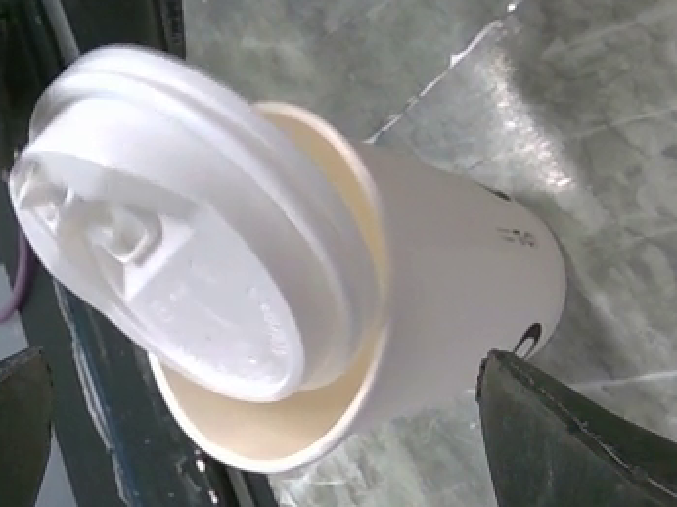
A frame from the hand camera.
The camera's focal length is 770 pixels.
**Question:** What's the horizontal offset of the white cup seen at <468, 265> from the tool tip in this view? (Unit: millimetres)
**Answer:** 47 millimeters right

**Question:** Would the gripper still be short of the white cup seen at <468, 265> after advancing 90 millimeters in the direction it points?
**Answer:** No

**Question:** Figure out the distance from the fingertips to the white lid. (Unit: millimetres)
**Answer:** Approximately 36 millimeters

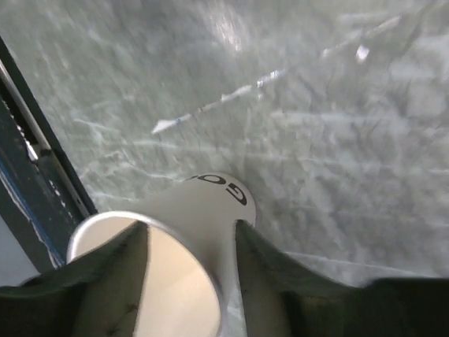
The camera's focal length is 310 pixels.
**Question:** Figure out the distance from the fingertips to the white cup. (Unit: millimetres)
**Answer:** Approximately 6 millimeters

